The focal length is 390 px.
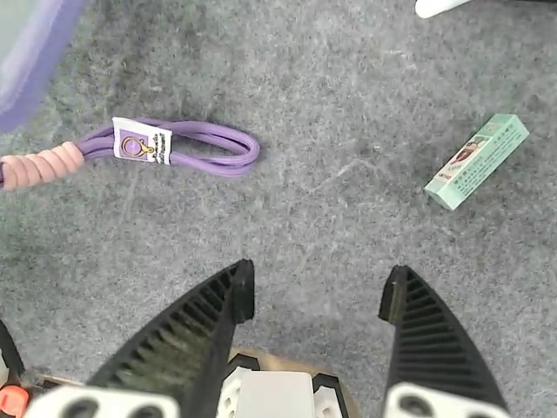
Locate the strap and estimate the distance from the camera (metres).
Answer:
(196, 144), 0.234 metres

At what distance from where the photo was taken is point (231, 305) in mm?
114

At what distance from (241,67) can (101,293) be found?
16.4cm

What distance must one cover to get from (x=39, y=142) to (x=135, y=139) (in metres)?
0.077

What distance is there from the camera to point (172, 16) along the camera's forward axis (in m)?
0.223

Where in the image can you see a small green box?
[478, 160]

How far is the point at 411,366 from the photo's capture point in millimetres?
86

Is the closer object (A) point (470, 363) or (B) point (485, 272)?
(A) point (470, 363)

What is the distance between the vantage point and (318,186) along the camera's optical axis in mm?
236

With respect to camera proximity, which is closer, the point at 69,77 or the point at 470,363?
the point at 470,363

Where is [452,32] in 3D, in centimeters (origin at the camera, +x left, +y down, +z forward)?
(-9.4, -10.1, 22.4)

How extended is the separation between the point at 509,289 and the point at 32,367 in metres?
0.311

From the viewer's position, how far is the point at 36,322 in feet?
0.825

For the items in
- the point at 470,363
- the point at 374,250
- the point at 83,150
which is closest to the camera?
the point at 470,363

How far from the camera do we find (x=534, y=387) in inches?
10.04

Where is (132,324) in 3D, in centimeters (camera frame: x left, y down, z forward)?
(9.8, 7.3, 25.0)

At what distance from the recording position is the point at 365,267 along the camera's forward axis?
0.796 ft

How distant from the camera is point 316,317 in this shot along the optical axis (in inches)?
9.76

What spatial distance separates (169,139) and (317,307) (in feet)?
0.439
